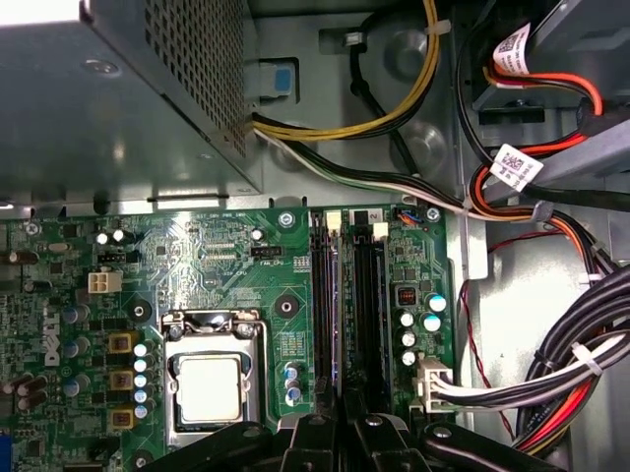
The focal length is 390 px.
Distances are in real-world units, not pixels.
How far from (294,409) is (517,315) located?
0.409 feet

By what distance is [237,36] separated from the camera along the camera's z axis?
0.522 feet

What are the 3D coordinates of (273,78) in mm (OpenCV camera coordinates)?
(-22, -89, 211)

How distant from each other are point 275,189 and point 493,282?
0.409ft

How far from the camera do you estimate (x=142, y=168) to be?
0.143 m

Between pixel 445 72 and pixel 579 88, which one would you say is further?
pixel 445 72

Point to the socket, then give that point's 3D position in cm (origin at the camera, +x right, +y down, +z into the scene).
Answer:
(212, 378), at (-4.9, 6.6, 18.7)

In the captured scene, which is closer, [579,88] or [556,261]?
[579,88]

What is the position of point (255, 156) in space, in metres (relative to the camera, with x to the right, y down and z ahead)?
(-0.029, -0.042, 0.192)

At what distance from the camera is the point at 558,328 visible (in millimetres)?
144

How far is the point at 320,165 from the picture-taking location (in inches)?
7.46

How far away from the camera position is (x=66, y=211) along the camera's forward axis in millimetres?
209

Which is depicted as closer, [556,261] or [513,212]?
[513,212]

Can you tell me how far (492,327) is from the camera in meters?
0.202

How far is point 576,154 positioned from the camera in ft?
0.354

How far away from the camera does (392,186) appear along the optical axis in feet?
0.629

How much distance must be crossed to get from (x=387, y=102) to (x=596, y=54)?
0.302ft
